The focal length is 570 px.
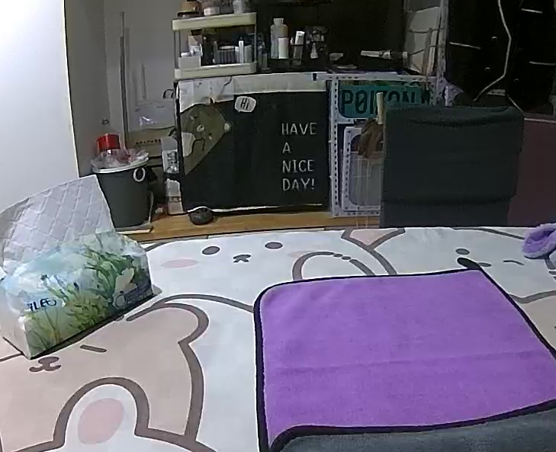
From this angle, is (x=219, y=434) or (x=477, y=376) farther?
(x=477, y=376)

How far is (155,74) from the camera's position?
2.58 m

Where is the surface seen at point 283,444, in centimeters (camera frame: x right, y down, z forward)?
(0.2, 15.6, 39.0)

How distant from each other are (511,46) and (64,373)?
207.6cm

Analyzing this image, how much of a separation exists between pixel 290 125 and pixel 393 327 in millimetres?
1814

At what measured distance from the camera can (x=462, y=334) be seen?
0.55 metres

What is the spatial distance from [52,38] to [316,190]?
1275 mm

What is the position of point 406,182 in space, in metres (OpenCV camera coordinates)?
(0.318, -0.116, 1.424)

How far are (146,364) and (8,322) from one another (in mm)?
177

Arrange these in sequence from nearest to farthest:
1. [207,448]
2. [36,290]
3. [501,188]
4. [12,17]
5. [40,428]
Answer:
[207,448] < [40,428] < [36,290] < [501,188] < [12,17]

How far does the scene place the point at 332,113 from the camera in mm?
2255

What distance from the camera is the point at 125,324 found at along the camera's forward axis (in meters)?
0.62

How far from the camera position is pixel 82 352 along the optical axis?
22.32 inches

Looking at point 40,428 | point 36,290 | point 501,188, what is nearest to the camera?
point 40,428

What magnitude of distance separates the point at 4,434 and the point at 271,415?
9.75 inches

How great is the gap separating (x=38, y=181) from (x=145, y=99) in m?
0.62

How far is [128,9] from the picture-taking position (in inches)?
96.67

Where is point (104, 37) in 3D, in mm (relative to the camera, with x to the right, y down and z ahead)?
(-812, -905, 2470)

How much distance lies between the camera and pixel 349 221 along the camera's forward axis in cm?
235.0

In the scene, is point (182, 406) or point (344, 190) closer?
point (182, 406)

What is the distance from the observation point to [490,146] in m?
1.42

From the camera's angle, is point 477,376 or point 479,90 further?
point 479,90

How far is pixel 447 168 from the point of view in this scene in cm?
142.5
